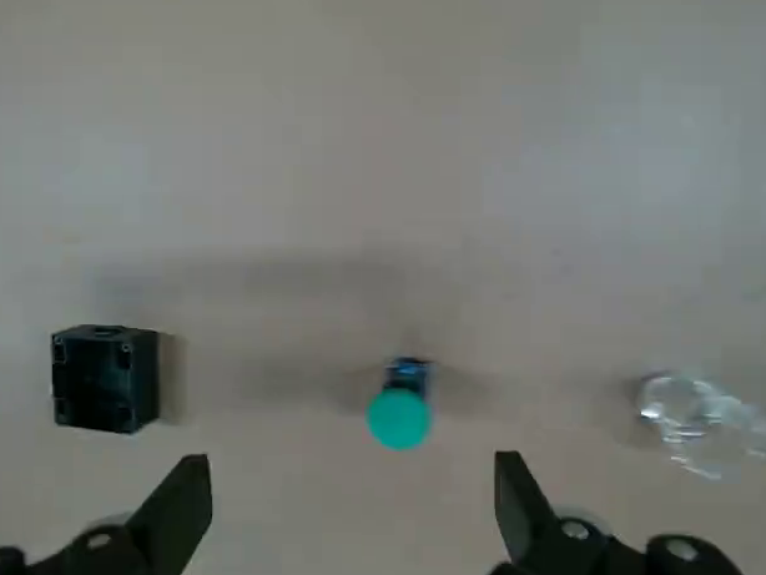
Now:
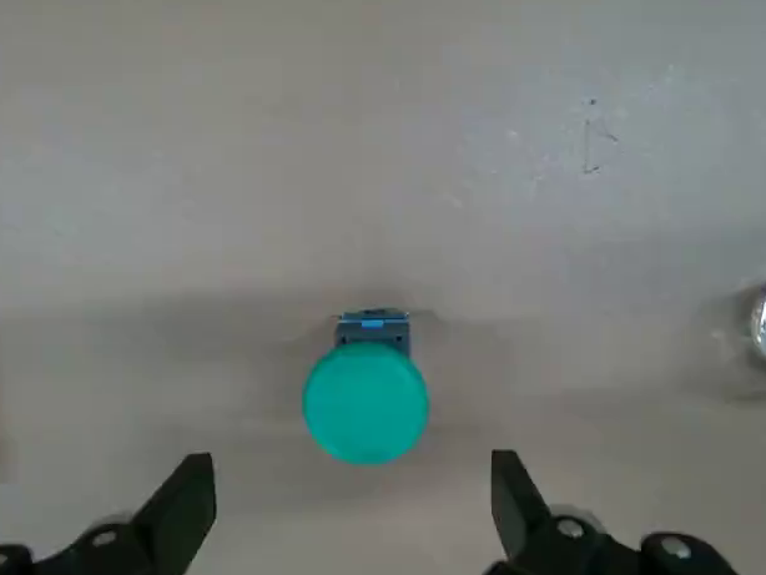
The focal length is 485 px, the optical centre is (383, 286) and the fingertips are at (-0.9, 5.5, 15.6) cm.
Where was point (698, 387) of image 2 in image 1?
[603, 435]
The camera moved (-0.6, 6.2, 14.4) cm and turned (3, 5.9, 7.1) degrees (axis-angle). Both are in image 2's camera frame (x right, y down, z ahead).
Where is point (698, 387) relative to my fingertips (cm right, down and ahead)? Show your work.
In image 1: (603, 435)
Lens distortion: small
With the camera's turn undone = (603, 435) rotated by (-3, -5.9, -7.1) degrees = (566, 432)
Disparity in x = 566 - 698 = -132 px
Pixels from centre = 566 - 383 = 183 px
Depth = (focal length * move right - pixels from centre * move ahead) / disparity = (485 * (-0.6) - 183 * 14.4) / (-132) = (-291 - 2635.2) / (-132) = -2926.2 / (-132) = 22.2 cm
Right of the camera ~ 14.6 cm
Down from the camera ~ 4.7 cm
Offset = (right, down, depth) - fingertips = (14.6, 4.7, 22.2) - (-0.9, 5.5, 15.6) = (15.5, -0.8, 6.6) cm
Between the fingers? no
